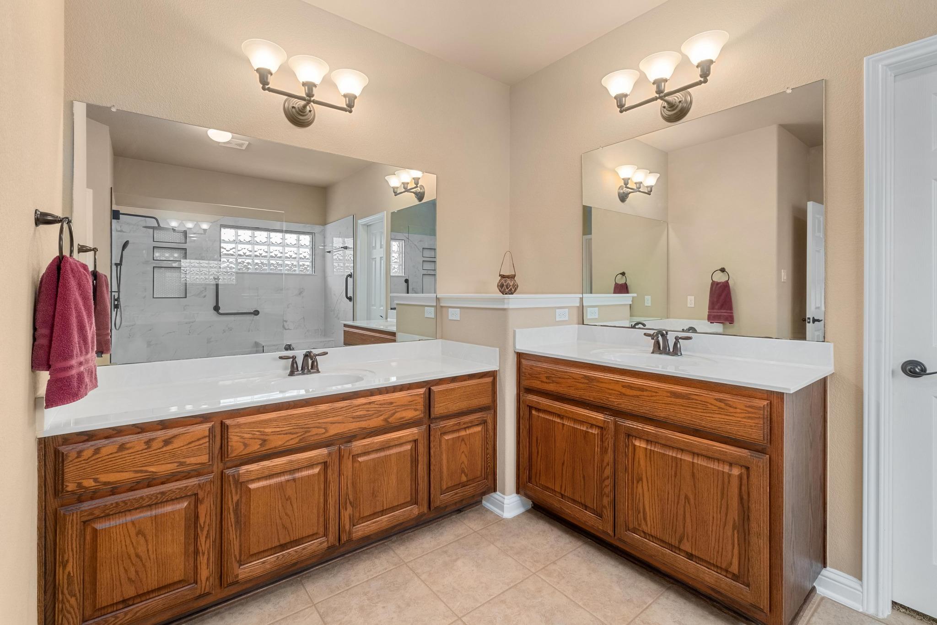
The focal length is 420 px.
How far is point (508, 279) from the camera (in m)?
2.69
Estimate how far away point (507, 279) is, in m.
2.69
